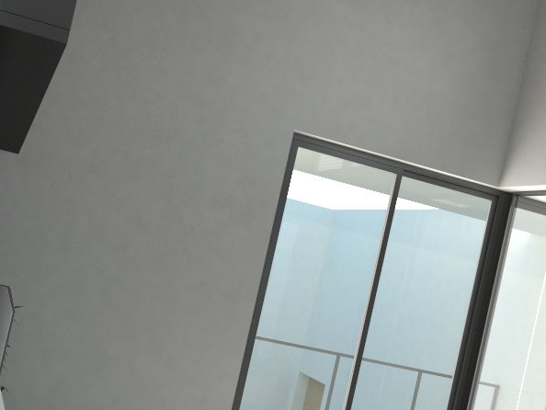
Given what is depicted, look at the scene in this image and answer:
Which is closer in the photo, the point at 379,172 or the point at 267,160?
the point at 267,160

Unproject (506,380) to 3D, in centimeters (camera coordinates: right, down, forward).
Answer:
(182, 136, 641)

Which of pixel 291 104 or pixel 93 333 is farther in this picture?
pixel 291 104

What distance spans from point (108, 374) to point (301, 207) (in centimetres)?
195

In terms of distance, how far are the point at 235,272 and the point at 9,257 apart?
1.65 m

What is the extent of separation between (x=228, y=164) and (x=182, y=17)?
1.12 m

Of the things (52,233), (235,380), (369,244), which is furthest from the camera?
(369,244)

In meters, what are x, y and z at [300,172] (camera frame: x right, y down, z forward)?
(0.21, -0.25, 6.41)

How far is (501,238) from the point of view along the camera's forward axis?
22.7ft

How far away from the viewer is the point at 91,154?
577 centimetres

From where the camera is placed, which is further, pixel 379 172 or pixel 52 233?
pixel 379 172

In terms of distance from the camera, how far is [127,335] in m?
5.85

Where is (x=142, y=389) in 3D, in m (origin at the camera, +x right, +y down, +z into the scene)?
(-0.96, 1.35, 5.87)

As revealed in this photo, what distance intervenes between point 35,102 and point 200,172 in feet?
10.6

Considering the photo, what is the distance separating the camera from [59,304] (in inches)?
224

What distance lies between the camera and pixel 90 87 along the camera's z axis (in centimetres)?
577

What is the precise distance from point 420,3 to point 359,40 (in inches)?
24.3

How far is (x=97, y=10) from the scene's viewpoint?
5799 millimetres

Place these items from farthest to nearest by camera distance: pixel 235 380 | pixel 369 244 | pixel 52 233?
1. pixel 369 244
2. pixel 235 380
3. pixel 52 233

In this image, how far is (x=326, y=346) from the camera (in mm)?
6468

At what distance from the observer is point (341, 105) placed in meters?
6.41

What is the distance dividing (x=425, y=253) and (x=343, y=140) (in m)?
1.21

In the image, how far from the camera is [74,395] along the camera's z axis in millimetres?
5714
